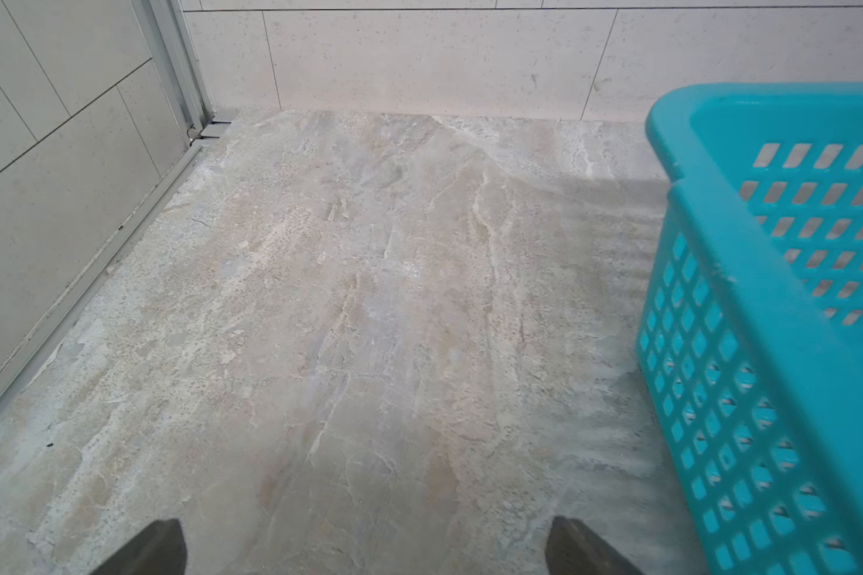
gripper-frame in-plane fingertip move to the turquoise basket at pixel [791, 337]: Right by 96 mm / up by 39 mm
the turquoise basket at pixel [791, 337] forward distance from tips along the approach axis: 15 mm
